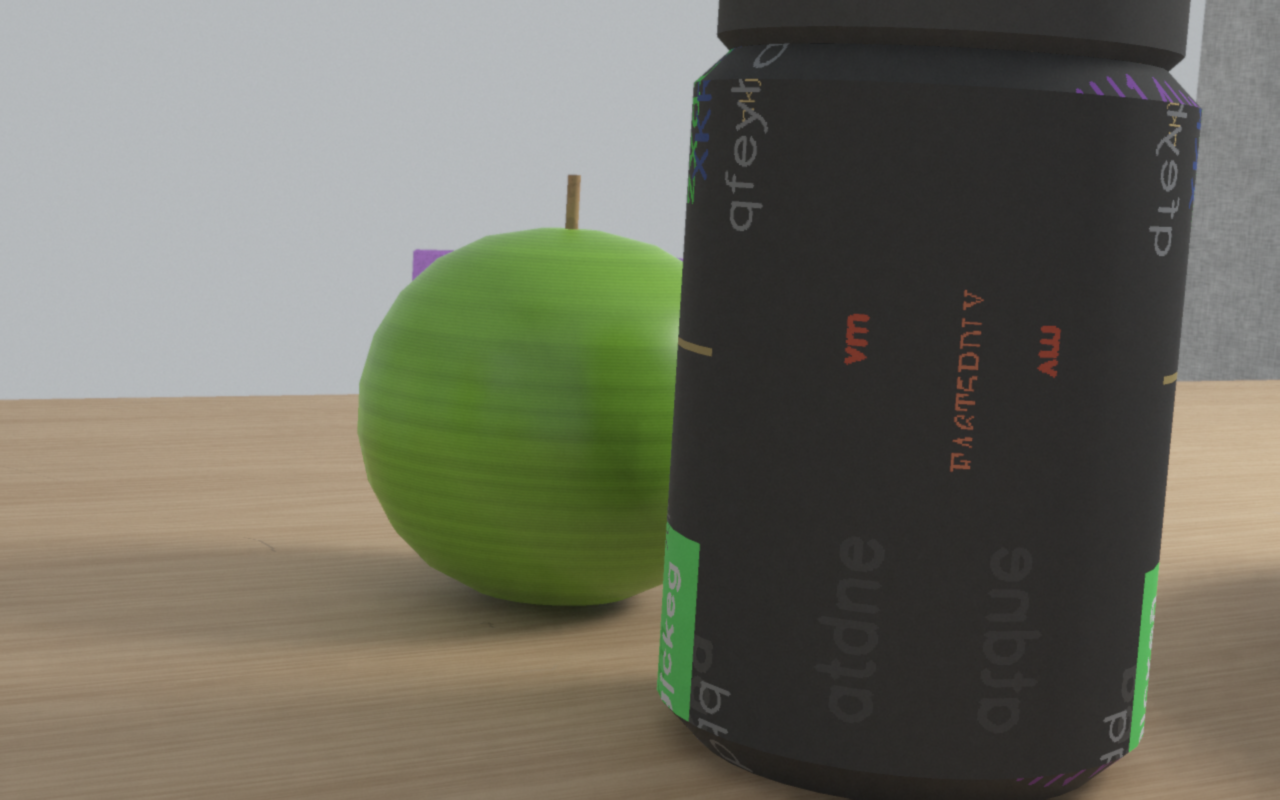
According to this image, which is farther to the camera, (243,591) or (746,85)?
(243,591)

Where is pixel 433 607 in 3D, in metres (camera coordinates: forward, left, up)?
(0.342, 0.038, -0.038)

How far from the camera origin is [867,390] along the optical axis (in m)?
0.237

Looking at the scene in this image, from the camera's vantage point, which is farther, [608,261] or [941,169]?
[608,261]

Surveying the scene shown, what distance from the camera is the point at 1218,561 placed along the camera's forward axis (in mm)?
429

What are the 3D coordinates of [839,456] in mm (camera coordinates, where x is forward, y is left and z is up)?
(239, -26, -7)

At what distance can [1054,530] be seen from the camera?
239mm

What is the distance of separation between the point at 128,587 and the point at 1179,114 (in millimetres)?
207

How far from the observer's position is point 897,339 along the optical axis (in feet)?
0.771

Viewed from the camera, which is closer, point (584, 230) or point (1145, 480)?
point (1145, 480)

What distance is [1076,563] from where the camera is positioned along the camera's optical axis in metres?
0.242

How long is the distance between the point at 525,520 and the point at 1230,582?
175mm

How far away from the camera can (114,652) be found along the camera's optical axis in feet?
0.982

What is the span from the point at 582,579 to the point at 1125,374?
118 mm

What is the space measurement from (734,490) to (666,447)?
70 mm

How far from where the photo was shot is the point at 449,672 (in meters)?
0.299

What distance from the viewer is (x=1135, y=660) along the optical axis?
0.255 m
